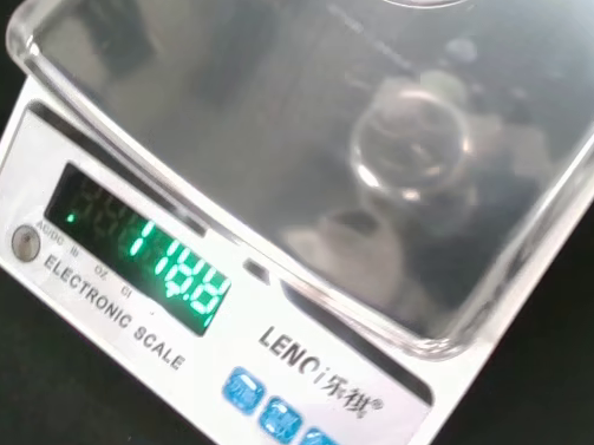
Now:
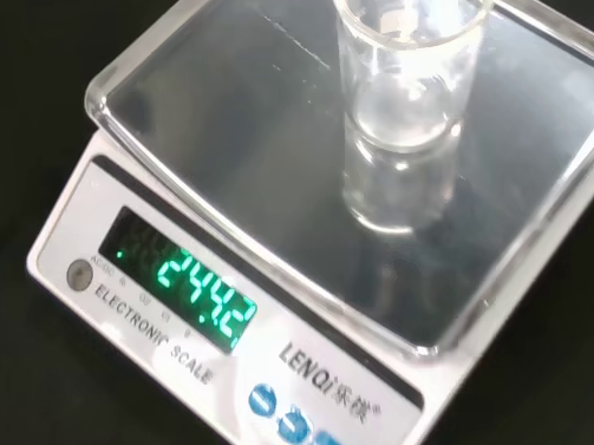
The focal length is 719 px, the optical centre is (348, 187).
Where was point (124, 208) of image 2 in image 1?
[69, 164]
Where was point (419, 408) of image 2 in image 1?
[428, 404]
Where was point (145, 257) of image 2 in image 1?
[100, 222]
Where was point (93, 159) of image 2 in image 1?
[30, 108]
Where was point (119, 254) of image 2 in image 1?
[70, 218]
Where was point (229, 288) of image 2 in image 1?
[199, 258]
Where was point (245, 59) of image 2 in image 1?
out of view
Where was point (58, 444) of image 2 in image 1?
[15, 436]
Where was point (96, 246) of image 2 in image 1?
[41, 209]
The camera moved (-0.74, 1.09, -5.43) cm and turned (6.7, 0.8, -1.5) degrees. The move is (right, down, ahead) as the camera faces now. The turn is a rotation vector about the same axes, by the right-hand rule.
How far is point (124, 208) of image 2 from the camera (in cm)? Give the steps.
Match in image 1: (69, 164)
Lens distortion: small
Corrected for the turn = (69, 164) rotated by (-6.7, -0.8, 1.5) degrees = (56, 241)
Shift in x = 56 - 124 = -68 px
Pixels from centre = 56 - 348 = -292 px
Depth = (focal length * move right - pixels from centre * move ahead) / shift = (719 * (-0.74) - (-292) * (-5.43)) / (-68) = (-532.06 - 1585.56) / (-68) = -2117.62 / (-68) = 31.1 cm
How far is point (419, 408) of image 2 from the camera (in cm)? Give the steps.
Match in image 1: (428, 404)
Lens distortion: small
Corrected for the turn = (428, 404) rotated by (-6.7, -0.8, 1.5) degrees = (414, 501)
Shift in y = 501 - 408 = 93 px
Pixels from centre = 501 - 187 = 314 px
Depth = (focal length * move down - pixels from centre * move ahead) / shift = (719 * 1.09 - 314 * (-5.43)) / 93 = (783.71 - (-1705.02)) / 93 = 2488.73 / 93 = 26.8 cm
